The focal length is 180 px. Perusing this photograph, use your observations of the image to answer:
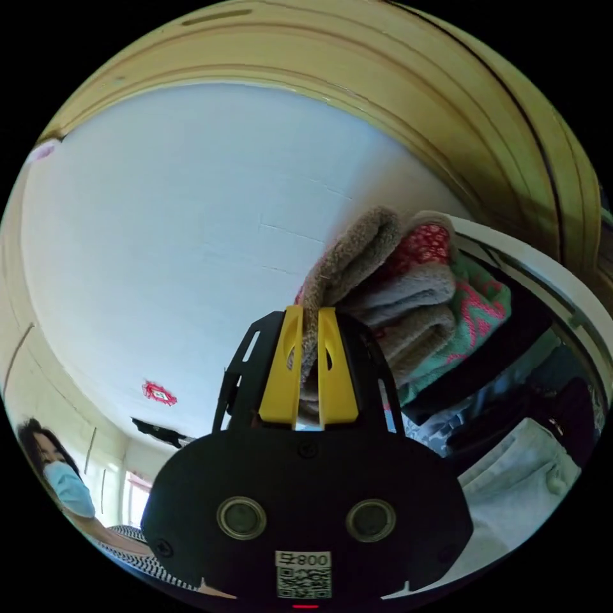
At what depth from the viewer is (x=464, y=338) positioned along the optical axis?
165 millimetres

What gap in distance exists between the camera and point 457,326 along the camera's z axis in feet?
0.557

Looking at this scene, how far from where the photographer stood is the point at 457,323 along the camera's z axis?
17.0 centimetres
